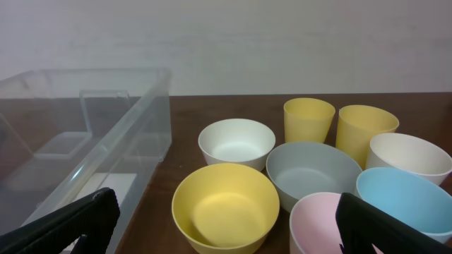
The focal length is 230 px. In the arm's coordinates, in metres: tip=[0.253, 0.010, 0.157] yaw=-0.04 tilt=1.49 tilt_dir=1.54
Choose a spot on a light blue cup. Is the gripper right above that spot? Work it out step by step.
Light blue cup: pixel (396, 190)
Going straight down, the gripper lands: below the picture
Error right in the picture ≈ 0.169 m
Error up in the picture ≈ 0.109 m
Picture right, in the arm's axes = (cos(yaw), sin(yaw)) = (cos(-0.04), sin(-0.04)) = (0.999, -0.040)
Picture up, in the arm's axes = (-sin(yaw), cos(yaw)) = (0.040, 0.999)
Move = error right * picture right + error up * picture up = 0.169 * (0.999, -0.040) + 0.109 * (0.040, 0.999) = (0.173, 0.102) m
Target = tip + move = (0.253, 0.010) + (0.173, 0.102) = (0.426, 0.112) m
Distance to move = sqrt(0.173^2 + 0.102^2) = 0.201 m
Lined up (within 0.02 m)? 0.201 >= 0.02, so no
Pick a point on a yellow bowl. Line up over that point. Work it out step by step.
Yellow bowl: pixel (224, 208)
Going straight down, the gripper lands: below the picture
Error right in the picture ≈ -0.014 m
Error up in the picture ≈ 0.140 m
Picture right, in the arm's axes = (cos(yaw), sin(yaw)) = (cos(-0.04), sin(-0.04)) = (0.999, -0.040)
Picture up, in the arm's axes = (-sin(yaw), cos(yaw)) = (0.040, 0.999)
Move = error right * picture right + error up * picture up = -0.014 * (0.999, -0.040) + 0.140 * (0.040, 0.999) = (-0.008, 0.140) m
Target = tip + move = (0.253, 0.010) + (-0.008, 0.140) = (0.245, 0.150) m
Distance to move = sqrt((-0.008)^2 + 0.140^2) = 0.140 m
Lined up to begin with (within 0.02 m)? 0.140 >= 0.02, so no
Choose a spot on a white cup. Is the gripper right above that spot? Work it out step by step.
White cup: pixel (399, 151)
Going straight down, the gripper lands: below the picture
Error right in the picture ≈ 0.211 m
Error up in the picture ≈ 0.172 m
Picture right, in the arm's axes = (cos(yaw), sin(yaw)) = (cos(-0.04), sin(-0.04)) = (0.999, -0.040)
Picture up, in the arm's axes = (-sin(yaw), cos(yaw)) = (0.040, 0.999)
Move = error right * picture right + error up * picture up = 0.211 * (0.999, -0.040) + 0.172 * (0.040, 0.999) = (0.218, 0.163) m
Target = tip + move = (0.253, 0.010) + (0.218, 0.163) = (0.471, 0.173) m
Distance to move = sqrt(0.218^2 + 0.163^2) = 0.272 m
Lined up (within 0.02 m)? 0.272 >= 0.02, so no
